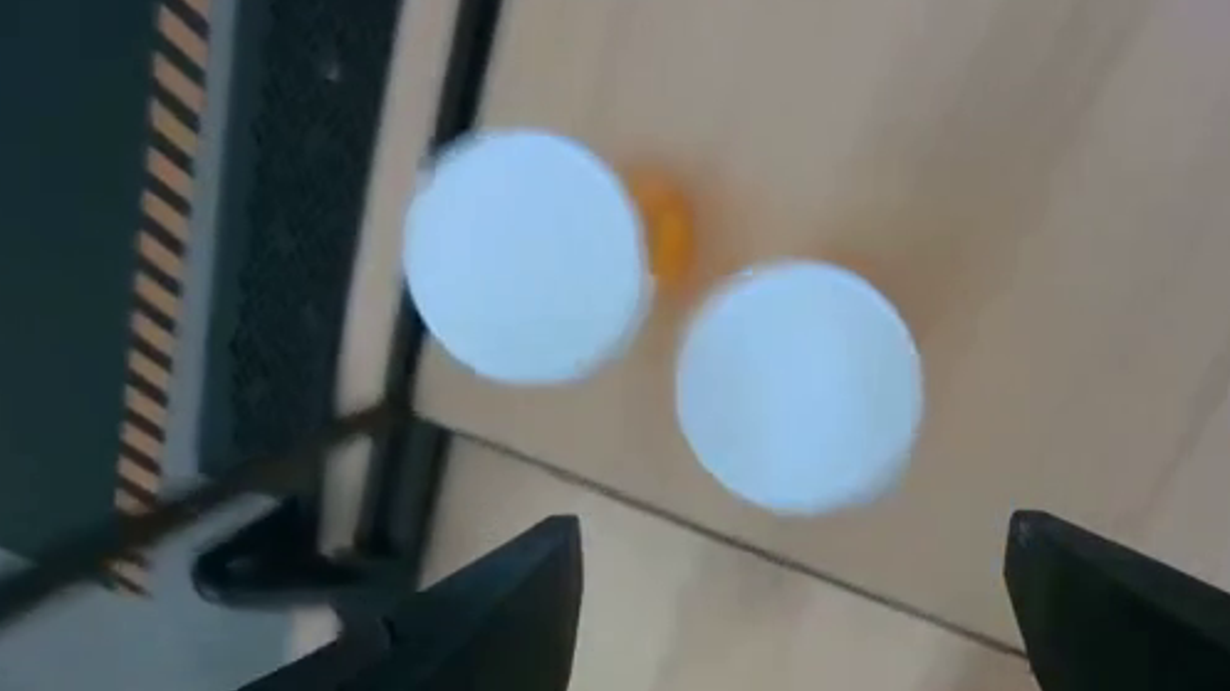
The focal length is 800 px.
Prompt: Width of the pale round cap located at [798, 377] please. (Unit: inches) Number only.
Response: 1.7

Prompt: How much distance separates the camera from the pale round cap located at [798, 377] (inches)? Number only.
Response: 5.6

